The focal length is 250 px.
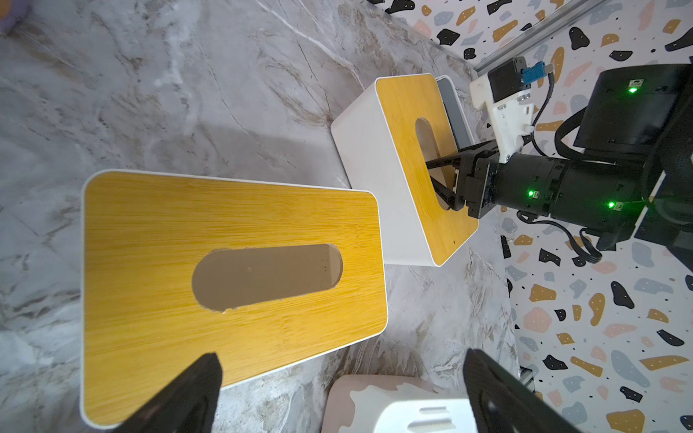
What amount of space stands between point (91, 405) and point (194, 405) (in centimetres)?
9.5

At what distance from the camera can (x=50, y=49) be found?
7.88 inches

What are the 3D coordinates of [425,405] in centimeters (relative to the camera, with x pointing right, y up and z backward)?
(8.4, -19.0, -25.9)

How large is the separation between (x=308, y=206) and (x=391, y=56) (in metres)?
0.38

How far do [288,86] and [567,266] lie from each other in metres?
0.65

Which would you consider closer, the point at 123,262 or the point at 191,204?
the point at 123,262

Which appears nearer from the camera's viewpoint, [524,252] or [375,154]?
[375,154]

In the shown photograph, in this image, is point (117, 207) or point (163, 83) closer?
point (117, 207)

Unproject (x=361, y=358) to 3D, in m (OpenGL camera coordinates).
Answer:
(0.020, -0.177, -0.323)

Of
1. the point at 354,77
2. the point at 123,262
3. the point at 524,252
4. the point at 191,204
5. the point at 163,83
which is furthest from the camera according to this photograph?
the point at 524,252

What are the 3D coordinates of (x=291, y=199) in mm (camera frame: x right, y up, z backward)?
(-43, 12, -192)

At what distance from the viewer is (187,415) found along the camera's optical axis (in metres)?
0.07

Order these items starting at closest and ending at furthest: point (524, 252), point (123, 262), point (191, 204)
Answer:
point (123, 262), point (191, 204), point (524, 252)

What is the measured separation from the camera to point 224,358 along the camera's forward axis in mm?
153

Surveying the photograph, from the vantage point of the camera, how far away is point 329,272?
7.95 inches

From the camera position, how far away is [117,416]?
123 mm

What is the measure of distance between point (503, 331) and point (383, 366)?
357 mm

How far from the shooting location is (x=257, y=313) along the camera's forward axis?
167mm

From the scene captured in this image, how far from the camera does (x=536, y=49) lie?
56.3 cm

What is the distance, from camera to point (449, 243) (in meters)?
0.30

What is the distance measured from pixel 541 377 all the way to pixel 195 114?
838 mm

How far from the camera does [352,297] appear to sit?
211 mm

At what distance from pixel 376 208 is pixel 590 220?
188mm
